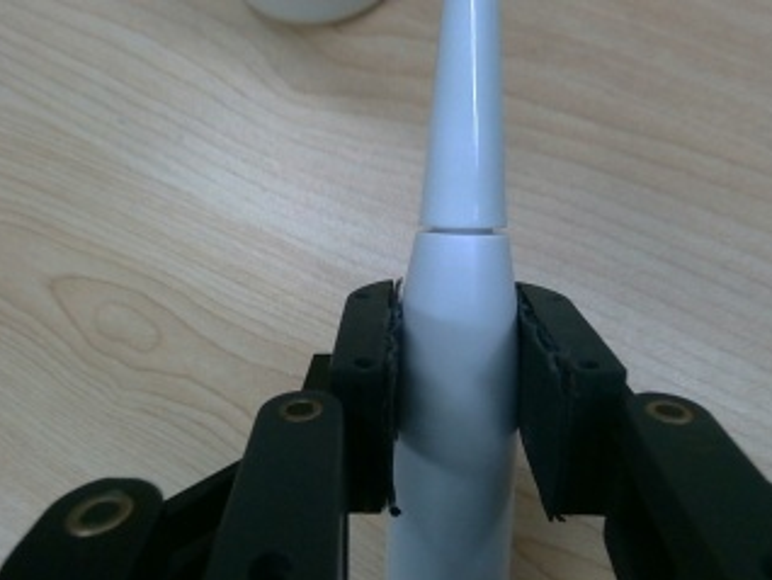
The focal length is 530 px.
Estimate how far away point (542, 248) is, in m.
0.156
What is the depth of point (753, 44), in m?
0.160
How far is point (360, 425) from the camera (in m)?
0.076
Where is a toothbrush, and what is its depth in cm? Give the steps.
Location: (457, 425)
Edge pixels: (404, 289), (513, 295)
Span in pixels = √((513 - 404)² + (295 - 289)²) = 109 px
Real span ≈ 1.9 cm
Distance from the camera = focal length × real span / span in pixels = 530 × 1.9 / 109 = 9.2 cm
